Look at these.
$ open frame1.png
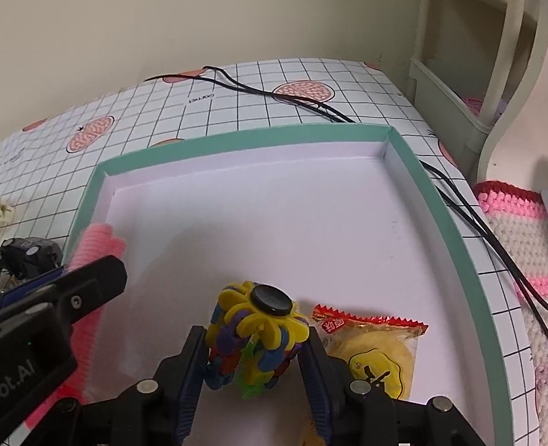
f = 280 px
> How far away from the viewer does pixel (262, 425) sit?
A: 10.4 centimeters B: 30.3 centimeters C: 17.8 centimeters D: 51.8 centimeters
A: 10.4 centimeters
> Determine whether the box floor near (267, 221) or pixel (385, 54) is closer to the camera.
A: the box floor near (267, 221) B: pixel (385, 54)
A: the box floor near (267, 221)
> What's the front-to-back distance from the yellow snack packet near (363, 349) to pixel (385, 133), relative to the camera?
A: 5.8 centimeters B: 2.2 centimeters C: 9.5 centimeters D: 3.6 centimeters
C: 9.5 centimeters
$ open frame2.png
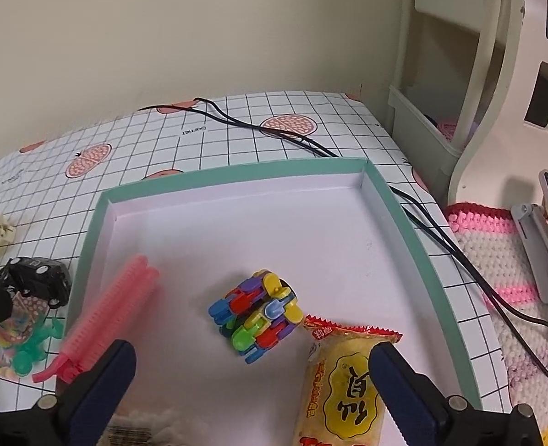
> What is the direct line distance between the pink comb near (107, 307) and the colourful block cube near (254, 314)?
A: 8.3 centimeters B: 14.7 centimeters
A: 8.3 centimeters
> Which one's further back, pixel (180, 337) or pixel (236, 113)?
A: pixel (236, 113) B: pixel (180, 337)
A: pixel (236, 113)
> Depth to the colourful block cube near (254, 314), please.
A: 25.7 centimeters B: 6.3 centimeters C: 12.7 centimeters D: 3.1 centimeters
C: 12.7 centimeters
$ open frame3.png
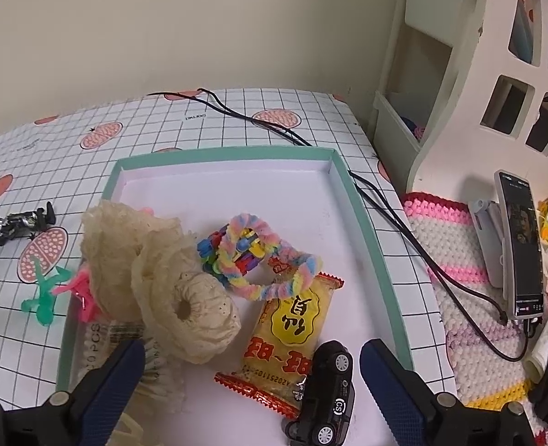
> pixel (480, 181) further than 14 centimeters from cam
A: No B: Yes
B: Yes
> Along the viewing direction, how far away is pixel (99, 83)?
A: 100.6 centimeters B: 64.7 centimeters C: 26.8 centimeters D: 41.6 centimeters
D: 41.6 centimeters
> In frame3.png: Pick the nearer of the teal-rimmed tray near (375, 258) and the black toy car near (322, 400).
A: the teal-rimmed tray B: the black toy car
B: the black toy car
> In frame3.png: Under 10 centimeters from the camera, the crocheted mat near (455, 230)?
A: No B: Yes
A: No
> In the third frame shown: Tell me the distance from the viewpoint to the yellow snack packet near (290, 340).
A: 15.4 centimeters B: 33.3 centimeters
A: 15.4 centimeters
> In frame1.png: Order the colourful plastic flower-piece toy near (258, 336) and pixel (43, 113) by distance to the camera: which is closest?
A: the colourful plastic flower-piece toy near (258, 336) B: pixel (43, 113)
A: the colourful plastic flower-piece toy near (258, 336)
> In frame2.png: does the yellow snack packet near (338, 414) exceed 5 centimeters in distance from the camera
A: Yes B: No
A: Yes
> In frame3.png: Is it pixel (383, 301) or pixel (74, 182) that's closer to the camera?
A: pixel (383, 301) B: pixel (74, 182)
A: pixel (383, 301)
